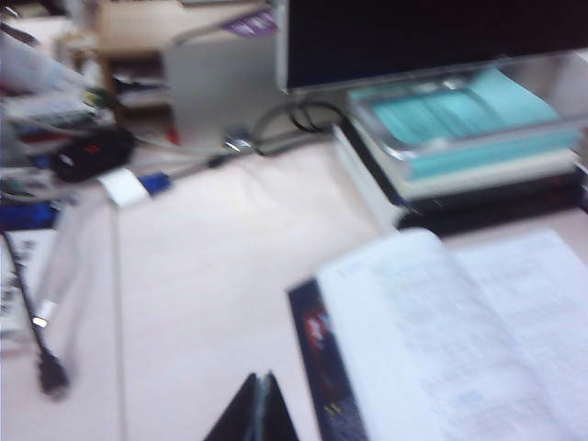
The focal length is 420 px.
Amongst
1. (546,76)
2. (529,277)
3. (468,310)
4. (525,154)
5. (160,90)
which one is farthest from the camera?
(546,76)

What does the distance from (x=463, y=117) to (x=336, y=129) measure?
0.174 meters

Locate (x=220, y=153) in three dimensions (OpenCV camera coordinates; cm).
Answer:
(-11.9, -10.0, 61.4)

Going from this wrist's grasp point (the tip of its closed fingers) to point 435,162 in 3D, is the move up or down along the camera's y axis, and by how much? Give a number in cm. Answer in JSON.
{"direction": "up", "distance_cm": 10.6}

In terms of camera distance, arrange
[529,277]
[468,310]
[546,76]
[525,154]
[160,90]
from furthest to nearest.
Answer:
1. [546,76]
2. [160,90]
3. [525,154]
4. [529,277]
5. [468,310]

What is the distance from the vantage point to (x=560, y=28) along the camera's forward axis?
48.1 cm

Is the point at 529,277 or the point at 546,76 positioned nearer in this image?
the point at 529,277

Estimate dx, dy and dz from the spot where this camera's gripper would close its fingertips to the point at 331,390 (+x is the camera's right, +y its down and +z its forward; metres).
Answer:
(0.035, 0.112, 0.278)

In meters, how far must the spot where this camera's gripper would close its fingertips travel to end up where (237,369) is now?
0.320

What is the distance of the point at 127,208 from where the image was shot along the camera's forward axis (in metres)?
0.536

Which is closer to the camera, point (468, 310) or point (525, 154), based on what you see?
point (468, 310)

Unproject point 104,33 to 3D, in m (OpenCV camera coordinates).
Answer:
(-0.283, -0.270, 0.601)

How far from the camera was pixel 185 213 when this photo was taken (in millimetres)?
535

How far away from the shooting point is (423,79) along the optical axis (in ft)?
2.019

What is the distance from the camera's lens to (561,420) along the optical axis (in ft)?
1.181

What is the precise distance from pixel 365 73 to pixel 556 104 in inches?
18.35

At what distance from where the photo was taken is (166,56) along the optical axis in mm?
524

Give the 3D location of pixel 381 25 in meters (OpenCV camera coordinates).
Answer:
(0.078, -0.191, 0.408)

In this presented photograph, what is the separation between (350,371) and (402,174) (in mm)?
236

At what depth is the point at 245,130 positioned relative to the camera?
0.634 metres

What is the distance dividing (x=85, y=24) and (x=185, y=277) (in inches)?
24.50

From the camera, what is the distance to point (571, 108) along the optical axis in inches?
27.06

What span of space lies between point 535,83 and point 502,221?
36.6cm

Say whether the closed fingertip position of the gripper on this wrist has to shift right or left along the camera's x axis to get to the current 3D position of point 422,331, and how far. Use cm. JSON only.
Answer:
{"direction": "right", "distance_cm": 11.5}

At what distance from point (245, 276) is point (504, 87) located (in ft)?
1.518

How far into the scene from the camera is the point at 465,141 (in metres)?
0.503

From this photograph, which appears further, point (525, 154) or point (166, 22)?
point (166, 22)
